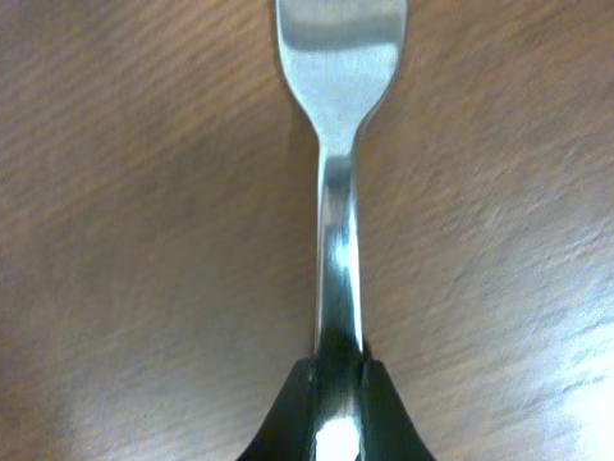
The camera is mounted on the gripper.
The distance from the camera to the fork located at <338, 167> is 8.2 cm.
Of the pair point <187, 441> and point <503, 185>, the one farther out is point <187, 441>.
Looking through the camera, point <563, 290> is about 8.2 cm away.
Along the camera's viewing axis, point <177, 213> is 9.2 cm out.
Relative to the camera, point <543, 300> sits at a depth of 8.3 cm.
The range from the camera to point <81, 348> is 10.1 cm.
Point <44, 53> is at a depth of 9.0 cm.
